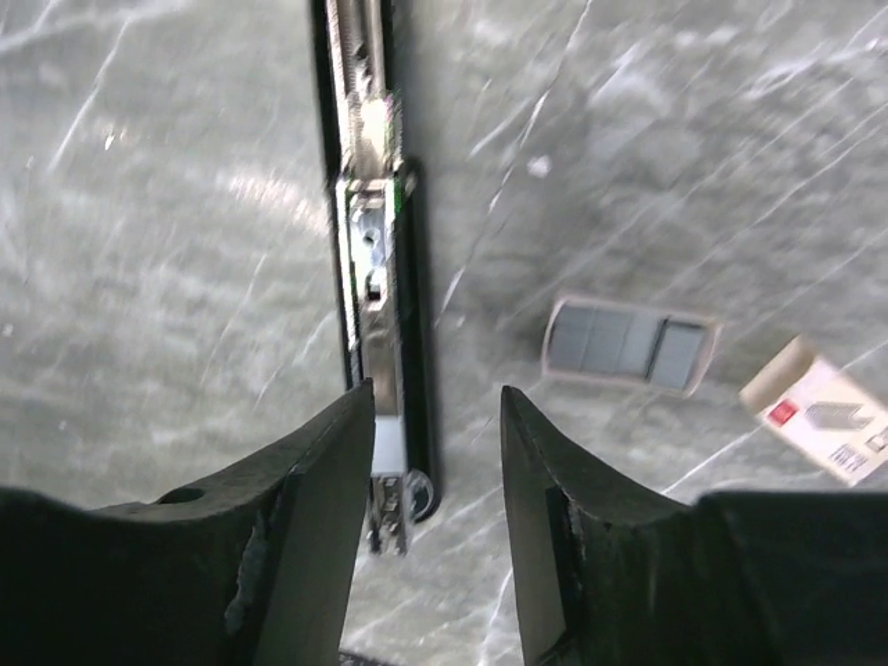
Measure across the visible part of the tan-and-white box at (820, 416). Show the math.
Physical size ≈ 3.1 cm
Endpoints: (796, 446), (851, 380)
Apparent size = sqrt((851 - 796)^2 + (446 - 380)^2) = 86 px
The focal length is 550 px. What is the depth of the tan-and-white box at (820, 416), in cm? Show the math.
Distance = focal length * physical size / apparent size = 550 * 3.1 / 86 = 19.8 cm
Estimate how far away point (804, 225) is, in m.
0.187
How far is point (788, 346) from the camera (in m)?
0.205
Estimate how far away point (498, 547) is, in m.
0.249
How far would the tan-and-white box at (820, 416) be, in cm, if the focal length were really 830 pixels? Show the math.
Distance = focal length * physical size / apparent size = 830 * 3.1 / 86 = 29.9 cm
